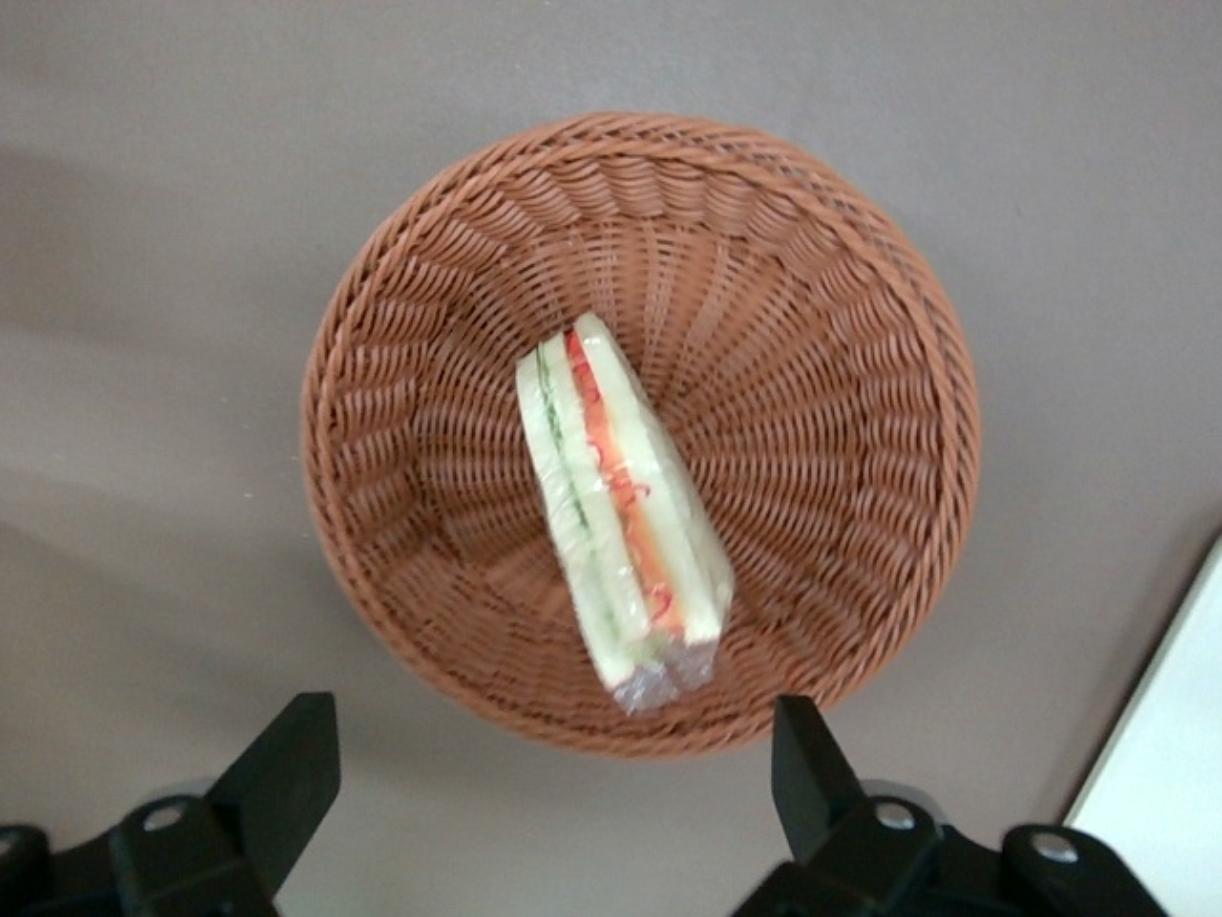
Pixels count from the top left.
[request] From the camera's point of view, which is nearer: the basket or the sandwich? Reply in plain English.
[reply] Pretty sure it's the sandwich.
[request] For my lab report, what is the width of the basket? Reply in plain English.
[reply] That'd be about 29 cm.
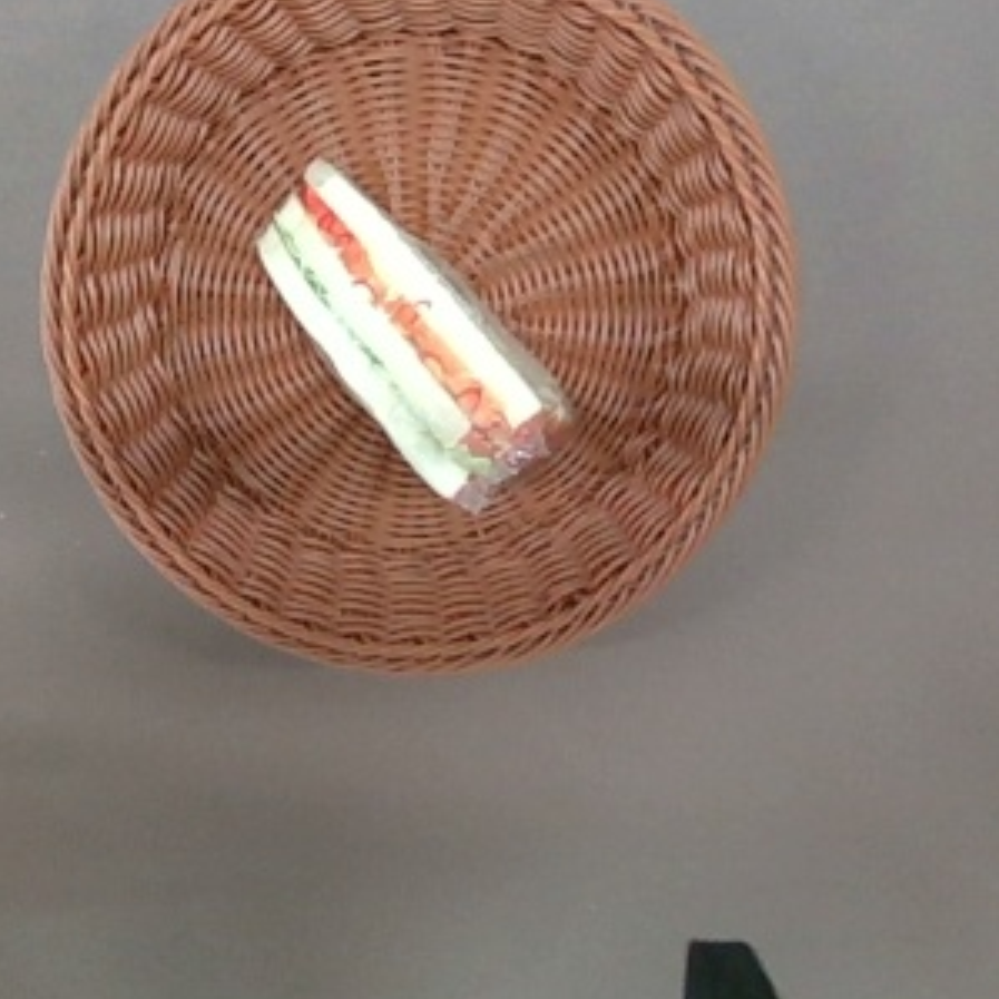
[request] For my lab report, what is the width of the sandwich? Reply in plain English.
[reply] That'd be about 5 cm.
